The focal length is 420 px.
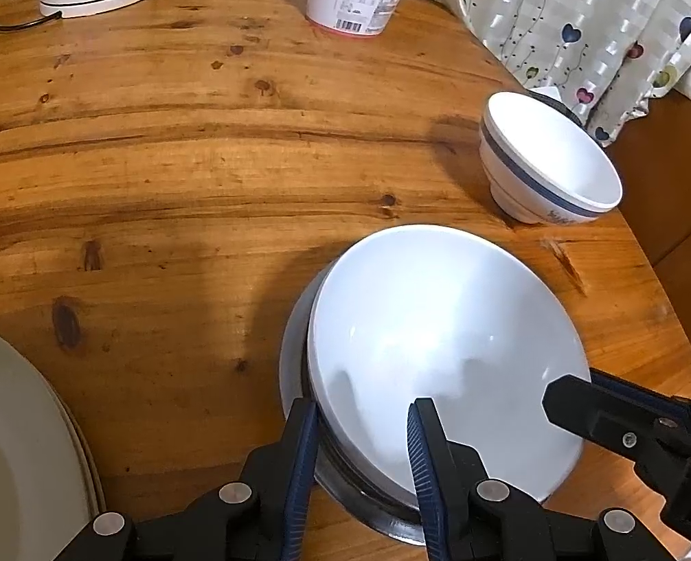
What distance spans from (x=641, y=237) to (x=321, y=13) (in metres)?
0.918

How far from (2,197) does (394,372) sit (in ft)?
0.790

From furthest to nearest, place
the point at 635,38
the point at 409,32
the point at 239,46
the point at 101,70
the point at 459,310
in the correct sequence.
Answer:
1. the point at 635,38
2. the point at 409,32
3. the point at 239,46
4. the point at 101,70
5. the point at 459,310

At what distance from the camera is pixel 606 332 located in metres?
0.252

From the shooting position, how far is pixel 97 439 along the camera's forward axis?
142 millimetres

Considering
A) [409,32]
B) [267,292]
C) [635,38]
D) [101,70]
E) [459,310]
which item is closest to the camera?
[459,310]

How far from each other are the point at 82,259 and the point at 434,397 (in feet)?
0.592

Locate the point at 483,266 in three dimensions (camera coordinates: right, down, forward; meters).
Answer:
(0.058, -0.006, 0.172)

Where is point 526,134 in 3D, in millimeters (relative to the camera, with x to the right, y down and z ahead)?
(134, -111, 283)

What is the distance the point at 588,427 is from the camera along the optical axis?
0.396 feet

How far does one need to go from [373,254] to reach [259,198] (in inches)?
4.12

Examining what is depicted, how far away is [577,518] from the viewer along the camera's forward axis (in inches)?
2.66

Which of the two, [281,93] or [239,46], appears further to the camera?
[239,46]

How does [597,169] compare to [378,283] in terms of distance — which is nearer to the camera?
[378,283]

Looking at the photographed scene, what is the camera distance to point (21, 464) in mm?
105

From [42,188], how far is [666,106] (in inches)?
44.48

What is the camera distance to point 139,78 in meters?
0.269

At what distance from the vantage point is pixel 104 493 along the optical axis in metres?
0.130

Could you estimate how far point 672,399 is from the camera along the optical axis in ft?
0.402

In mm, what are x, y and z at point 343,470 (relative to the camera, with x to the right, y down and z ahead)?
(-1, 58, 119)

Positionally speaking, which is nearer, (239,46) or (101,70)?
(101,70)

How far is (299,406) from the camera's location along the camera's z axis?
0.113m

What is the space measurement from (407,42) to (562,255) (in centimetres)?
30.4
